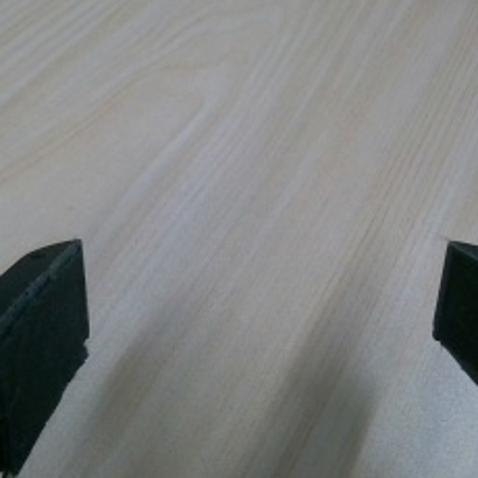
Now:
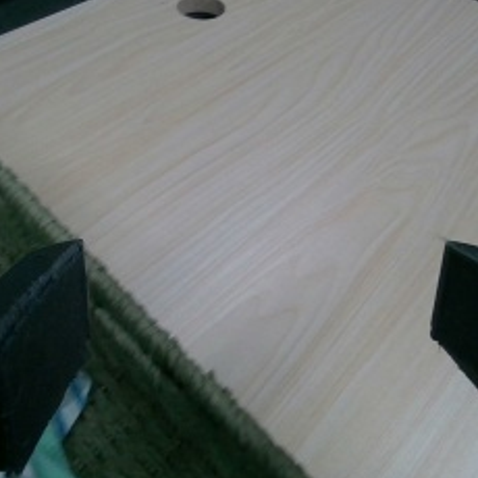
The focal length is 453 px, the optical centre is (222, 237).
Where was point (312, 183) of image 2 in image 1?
[32, 79]
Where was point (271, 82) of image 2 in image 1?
out of view
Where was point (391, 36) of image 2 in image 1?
out of view
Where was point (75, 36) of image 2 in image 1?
out of view
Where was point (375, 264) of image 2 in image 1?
[145, 219]
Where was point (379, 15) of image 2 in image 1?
out of view
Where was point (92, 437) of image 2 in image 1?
out of view
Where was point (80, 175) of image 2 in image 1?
out of view
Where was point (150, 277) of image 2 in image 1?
out of view
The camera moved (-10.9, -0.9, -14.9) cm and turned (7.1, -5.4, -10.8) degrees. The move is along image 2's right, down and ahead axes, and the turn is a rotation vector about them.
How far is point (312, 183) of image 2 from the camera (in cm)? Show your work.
Match in image 1: (32, 79)
Lens distortion: small
With the camera's turn undone = (32, 79) rotated by (-7.1, 5.4, 10.8) degrees = (112, 117)
Parallax in x = 112 - 312 = -200 px
Pixels from centre = 112 - 222 = -110 px
Depth = (focal length · move right - pixels from centre · move ahead) / parallax = (453 · (-10.9) - (-110) · (-14.9)) / (-200) = (-4937.7 - 1639) / (-200) = -6576.7 / (-200) = 32.9 cm
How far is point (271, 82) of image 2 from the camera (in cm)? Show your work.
Match in image 1: out of view, so can't triangulate
Estimated depth ≈ 39.4 cm
